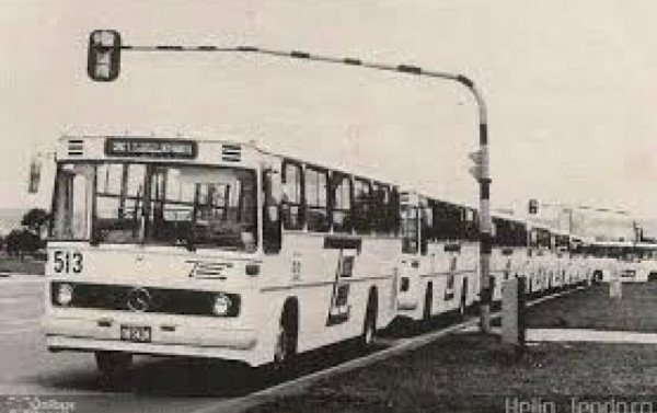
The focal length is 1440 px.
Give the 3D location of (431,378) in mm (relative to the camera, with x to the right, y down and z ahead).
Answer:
(1178, 1958, 16344)

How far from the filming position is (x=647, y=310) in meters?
37.6

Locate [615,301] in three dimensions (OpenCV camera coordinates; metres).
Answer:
(8.84, 2.93, 44.16)

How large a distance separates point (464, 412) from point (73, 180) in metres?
5.01

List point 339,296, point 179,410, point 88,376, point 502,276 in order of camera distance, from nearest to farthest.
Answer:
point 179,410 < point 88,376 < point 339,296 < point 502,276

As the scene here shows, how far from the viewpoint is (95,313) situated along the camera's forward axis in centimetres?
1462

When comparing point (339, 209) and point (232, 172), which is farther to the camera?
point (339, 209)

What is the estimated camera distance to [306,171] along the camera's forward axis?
1727 cm

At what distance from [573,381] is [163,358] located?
18.9 feet

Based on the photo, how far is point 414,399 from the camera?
13914 mm

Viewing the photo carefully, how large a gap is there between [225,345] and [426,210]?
13.4 meters

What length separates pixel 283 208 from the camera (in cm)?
1595

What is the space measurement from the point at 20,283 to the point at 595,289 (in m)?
26.3

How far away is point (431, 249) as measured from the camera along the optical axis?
2791 centimetres

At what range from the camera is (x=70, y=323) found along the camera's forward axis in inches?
577

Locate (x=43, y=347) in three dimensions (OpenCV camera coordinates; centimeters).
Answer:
(-389, 193, 1958)

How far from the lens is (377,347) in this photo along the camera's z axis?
75.7 feet

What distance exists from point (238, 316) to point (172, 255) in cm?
91

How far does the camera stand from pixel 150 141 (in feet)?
49.2

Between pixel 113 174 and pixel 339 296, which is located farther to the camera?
pixel 339 296

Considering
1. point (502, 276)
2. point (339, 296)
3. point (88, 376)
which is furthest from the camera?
point (502, 276)

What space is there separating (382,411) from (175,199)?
347cm

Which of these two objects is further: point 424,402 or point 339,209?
point 339,209
